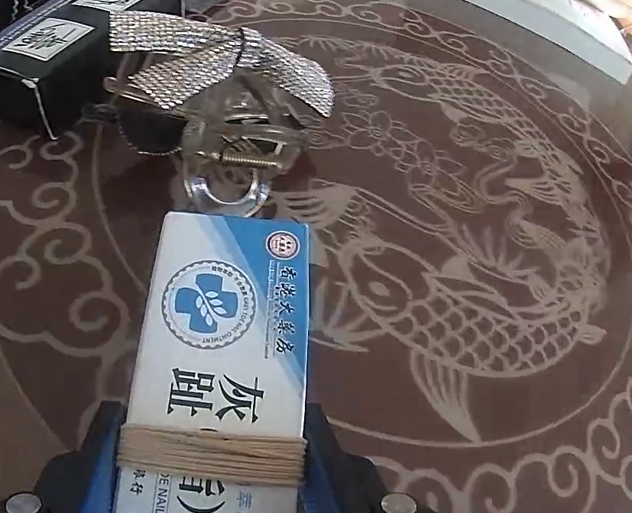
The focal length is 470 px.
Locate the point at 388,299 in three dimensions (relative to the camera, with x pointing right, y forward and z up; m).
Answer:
(0.025, 0.156, -0.014)

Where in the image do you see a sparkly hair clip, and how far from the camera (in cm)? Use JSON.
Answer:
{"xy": [221, 78], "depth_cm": 13.7}

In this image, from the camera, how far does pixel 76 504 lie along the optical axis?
66mm

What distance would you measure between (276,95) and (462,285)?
92 mm

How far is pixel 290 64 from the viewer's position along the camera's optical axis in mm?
152

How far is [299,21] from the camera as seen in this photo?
0.258 metres

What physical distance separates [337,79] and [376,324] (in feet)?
0.434

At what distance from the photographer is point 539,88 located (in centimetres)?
26.9

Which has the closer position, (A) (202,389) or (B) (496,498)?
(A) (202,389)

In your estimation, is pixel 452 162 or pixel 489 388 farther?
pixel 452 162

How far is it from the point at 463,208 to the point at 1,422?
18.4cm

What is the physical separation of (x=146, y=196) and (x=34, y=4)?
0.649ft

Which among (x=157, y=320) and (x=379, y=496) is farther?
(x=157, y=320)

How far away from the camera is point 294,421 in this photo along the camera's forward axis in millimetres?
102

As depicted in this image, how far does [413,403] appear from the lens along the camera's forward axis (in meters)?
0.137

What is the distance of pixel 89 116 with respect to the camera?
0.184 meters

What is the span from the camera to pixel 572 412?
0.145 m

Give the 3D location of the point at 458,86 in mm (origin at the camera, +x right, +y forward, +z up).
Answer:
(84, 244, 94)
